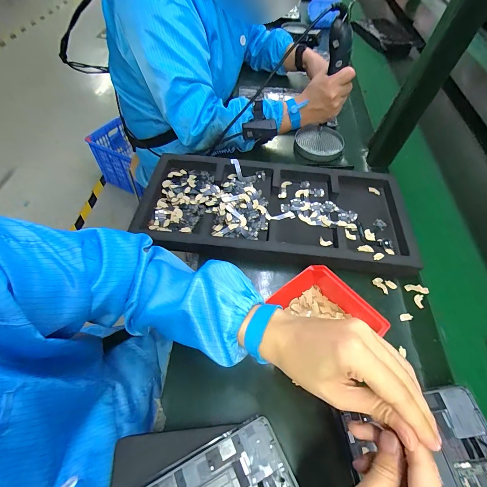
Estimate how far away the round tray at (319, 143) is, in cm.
67.3
